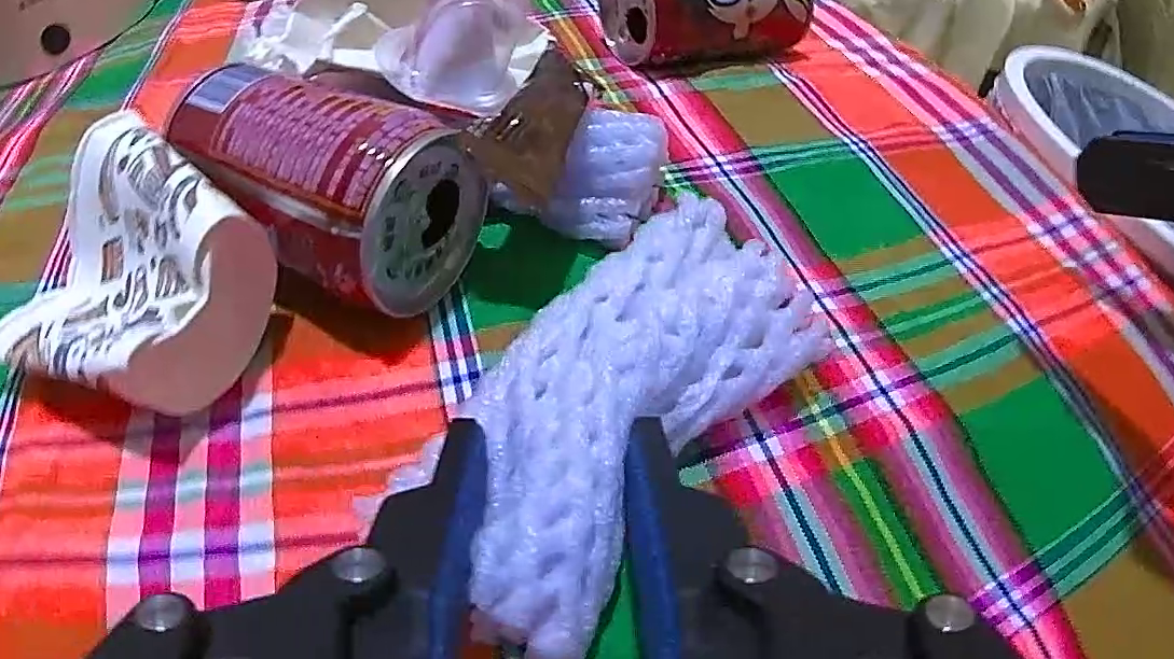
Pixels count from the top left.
Question: Going sideways from the left border of the picture to the white quilted tissue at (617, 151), would the path cross the printed white wrapper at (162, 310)'s horizontal position?
Answer: yes

Question: When the printed white wrapper and the white quilted tissue are slid together sideways, which edge of the white quilted tissue makes contact, right or left?
Answer: left

Question: Should the operator aim the camera further right or left to frame the checked cloth at (1019, 428) in the middle?
Answer: right

Question: If the image centre were the origin and the x-axis pointed left, would the checked cloth at (1019, 428)'s x value be positive or negative?
Answer: negative

